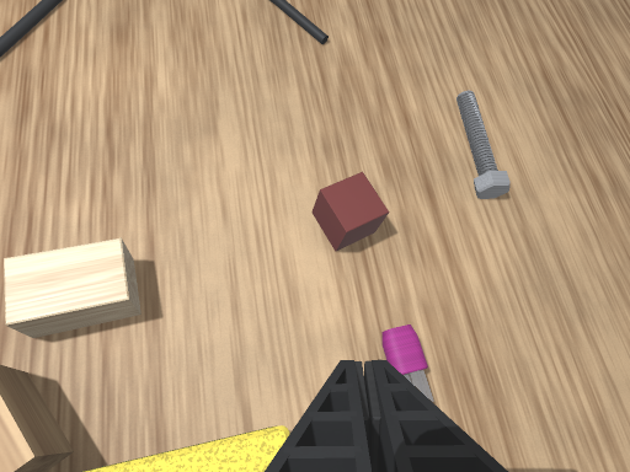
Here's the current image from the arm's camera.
the bolt seen at (x=481, y=151) offset from fingertips (centimeters; count right and up and forward as positive):
(8.8, 2.3, 17.7)
the spot at pixel (x=463, y=53) offset from fingertips (centimeters; count right and up and forward as positive):
(9.5, 7.8, 25.9)
hand lateral shift for the plug seen at (x=406, y=355) (centimeters; use signs: + is right):
3.1
TCP lateral offset to the spot at pixel (x=455, y=0) (centimeters; use signs: + is right):
9.6
the cube seen at (x=348, y=210) distance (gripper tips) (centimeters):
11.8
forward reach from fingertips to the plug seen at (x=406, y=355) (centimeters):
8.0
the block seen at (x=70, y=288) sideways correction (centimeters; count right as positive):
-11.4
